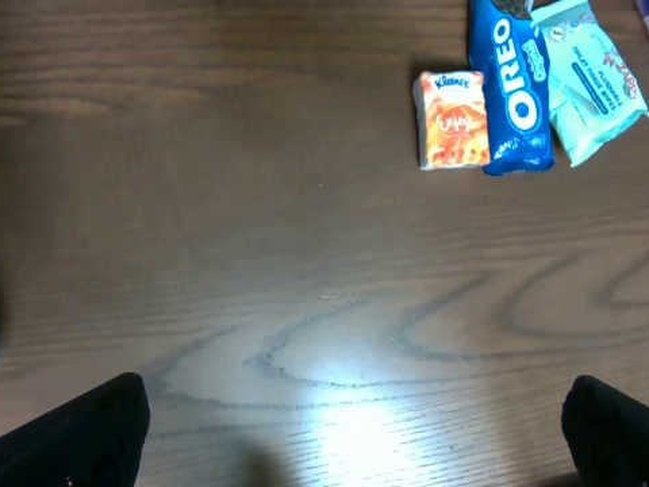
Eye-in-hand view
Operator: The point at 130,130 is how far from the camera?
Robot: 13.7 inches.
Operator: What depth would a depth sensor at the camera report for the point at 321,425?
Robot: 14.5 inches.
Operator: What depth would a depth sensor at the camera report for the point at 354,240?
Robot: 14.3 inches.
Operator: Kindly provide the distance between the point at 130,130 and the point at 199,310.
Robot: 5.9 inches.
Operator: depth from camera for the point at 391,322
Robot: 14.5 inches.
Operator: Could you estimate how far the point at 199,310 is from the camera?
Robot: 14.1 inches.
